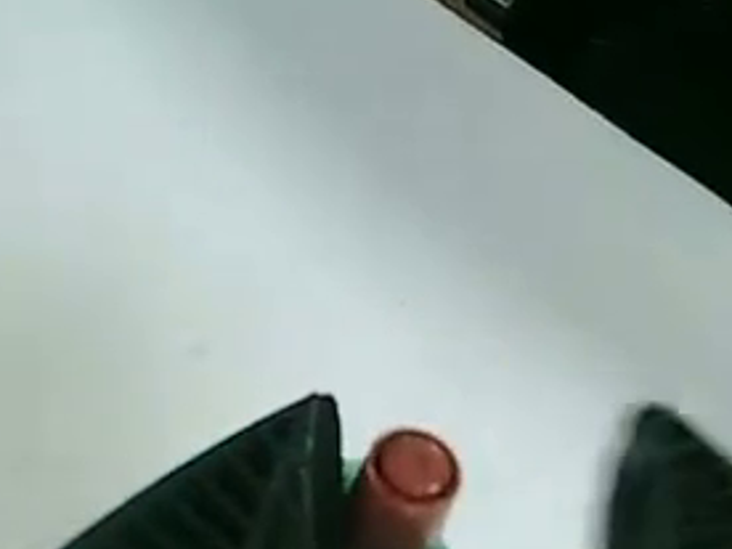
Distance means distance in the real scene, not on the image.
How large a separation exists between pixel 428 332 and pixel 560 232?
0.216 feet

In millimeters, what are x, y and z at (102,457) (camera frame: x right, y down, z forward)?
(-74, 51, 339)

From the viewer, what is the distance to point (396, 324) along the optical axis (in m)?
0.38

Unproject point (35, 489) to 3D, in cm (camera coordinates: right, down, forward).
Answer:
(-9.0, 5.8, 33.1)

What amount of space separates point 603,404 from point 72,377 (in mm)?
162

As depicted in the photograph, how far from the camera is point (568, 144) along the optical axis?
0.43 meters

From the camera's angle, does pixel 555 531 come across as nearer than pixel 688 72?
Yes

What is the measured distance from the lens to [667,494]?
0.12m

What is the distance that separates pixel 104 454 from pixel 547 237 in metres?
0.17

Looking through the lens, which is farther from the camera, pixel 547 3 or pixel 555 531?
pixel 547 3

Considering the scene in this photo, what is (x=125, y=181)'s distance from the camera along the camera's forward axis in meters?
0.39

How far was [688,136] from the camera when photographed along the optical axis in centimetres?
56.1

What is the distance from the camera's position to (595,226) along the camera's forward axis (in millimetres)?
414

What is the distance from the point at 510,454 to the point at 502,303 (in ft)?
0.17

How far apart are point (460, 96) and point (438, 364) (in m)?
0.11

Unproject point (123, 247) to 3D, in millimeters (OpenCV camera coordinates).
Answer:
(-76, -8, 378)

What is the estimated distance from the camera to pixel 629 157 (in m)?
0.43

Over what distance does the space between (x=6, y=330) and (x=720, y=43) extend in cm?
32.8

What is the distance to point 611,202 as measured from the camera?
421 millimetres

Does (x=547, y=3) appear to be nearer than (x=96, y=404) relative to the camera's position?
No

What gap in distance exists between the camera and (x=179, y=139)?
0.40m
